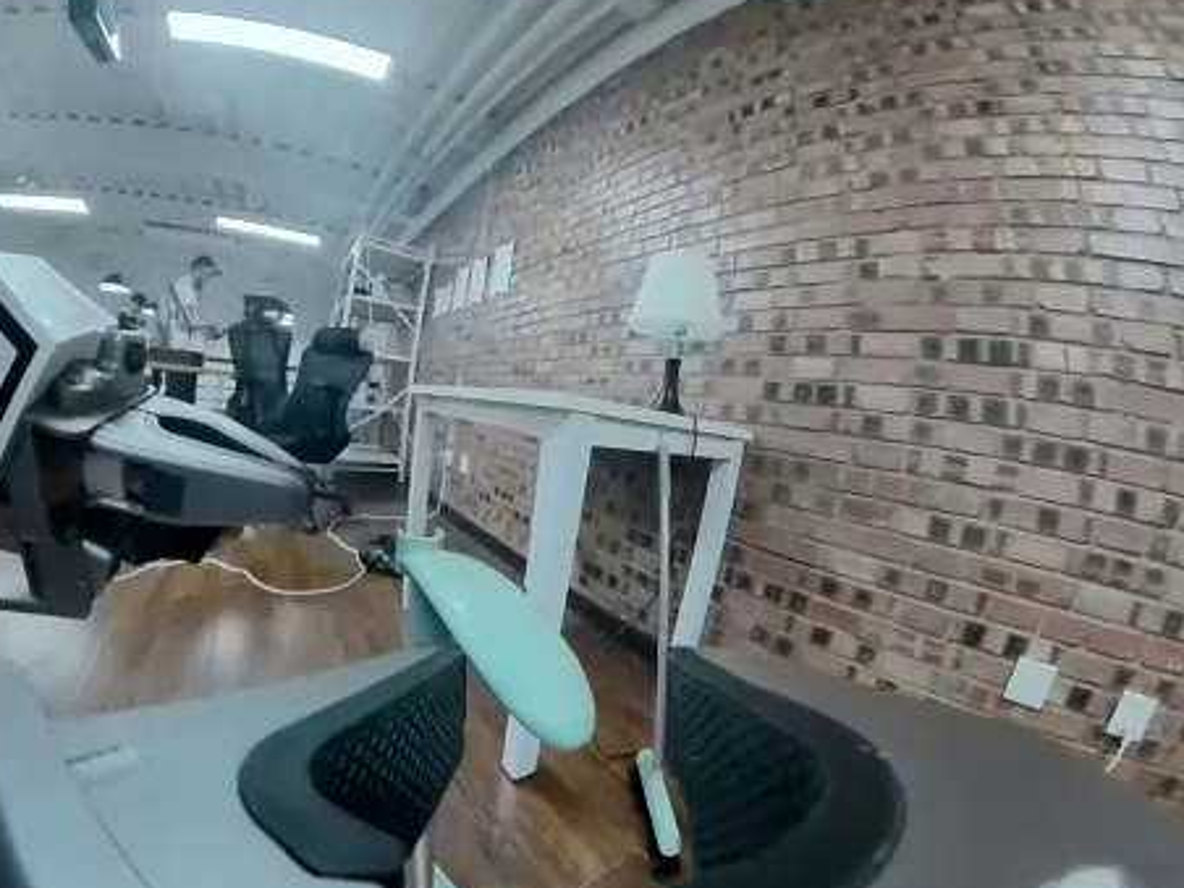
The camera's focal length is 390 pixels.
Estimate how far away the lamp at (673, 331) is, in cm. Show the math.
Physical size ≈ 19.2 cm
Opposite edges: (632, 331), (721, 331)
Size in the image = 721 - 632 = 89 px
Distance from the camera = focal length · physical size / size in the image = 390 · 19.2 / 89 = 84.1 cm
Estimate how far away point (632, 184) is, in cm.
129.1
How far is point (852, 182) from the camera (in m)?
0.72
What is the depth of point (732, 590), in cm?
96.8
